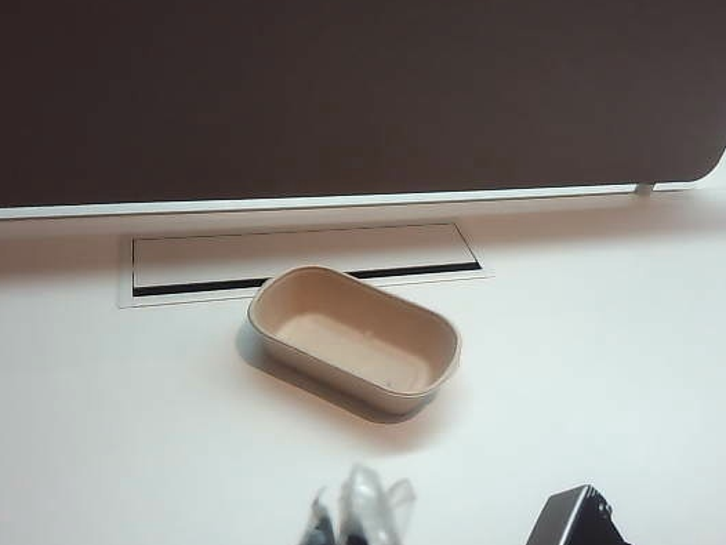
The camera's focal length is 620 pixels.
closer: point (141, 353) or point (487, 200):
point (141, 353)
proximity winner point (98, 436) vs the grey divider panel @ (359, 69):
point (98, 436)
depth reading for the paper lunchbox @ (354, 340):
60.1 centimetres
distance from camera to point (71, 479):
46.3 centimetres
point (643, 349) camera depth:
63.3 centimetres
